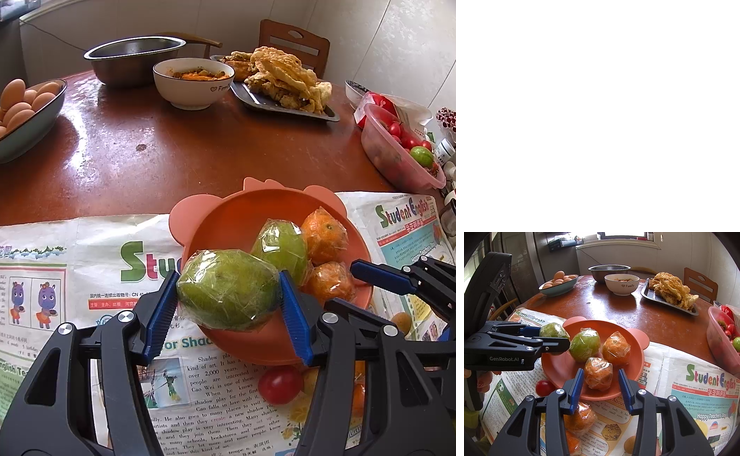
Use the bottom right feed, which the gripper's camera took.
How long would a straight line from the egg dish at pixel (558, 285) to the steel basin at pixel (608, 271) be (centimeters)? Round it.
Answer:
19 cm.
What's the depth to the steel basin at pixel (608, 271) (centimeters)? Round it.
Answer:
32 cm.
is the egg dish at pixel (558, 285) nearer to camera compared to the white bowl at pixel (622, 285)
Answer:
No.
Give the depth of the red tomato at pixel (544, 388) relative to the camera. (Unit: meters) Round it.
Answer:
0.12 m.
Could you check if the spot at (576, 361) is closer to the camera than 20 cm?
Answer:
Yes.
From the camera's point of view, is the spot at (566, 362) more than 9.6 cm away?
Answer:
Yes.
